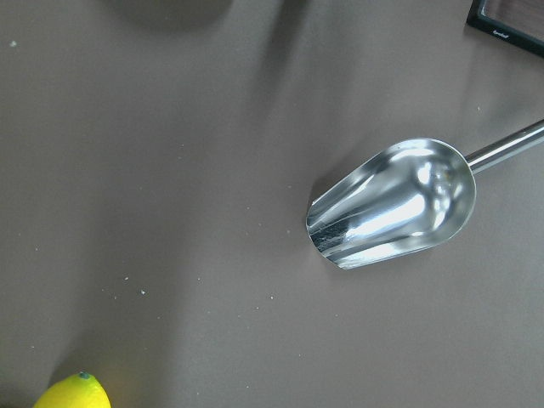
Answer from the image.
> Distance of the spot at (x=301, y=349) from the lens?
(1) 0.37 metres
(2) 0.17 metres
(1)
> how far away is the spot at (x=419, y=153) from the camera in this shot
(1) 0.68 metres
(2) 0.35 metres
(2)
> Report the point-to-point distance between the spot at (x=101, y=374) and the spot at (x=215, y=195).
(1) 0.06 metres
(2) 0.19 metres
(3) 0.11 metres
(4) 0.35 metres
(2)
> how far is it the spot at (x=301, y=349) to the spot at (x=487, y=143)
(1) 0.27 metres
(2) 0.14 metres
(3) 0.08 metres
(4) 0.04 metres
(1)
> What's the depth of the spot at (x=437, y=176) in this frame?
(1) 0.35 metres
(2) 0.50 metres
(1)
> Looking at this photo, what's the depth of the spot at (x=101, y=374)?
(1) 0.17 metres
(2) 0.36 metres
(3) 0.08 metres
(2)
